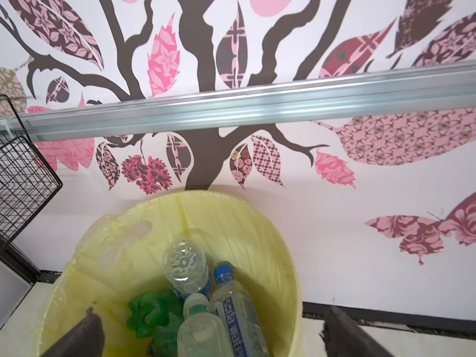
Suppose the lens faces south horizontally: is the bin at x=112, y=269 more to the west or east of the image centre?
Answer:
East
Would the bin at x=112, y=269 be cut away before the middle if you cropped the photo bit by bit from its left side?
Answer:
Yes
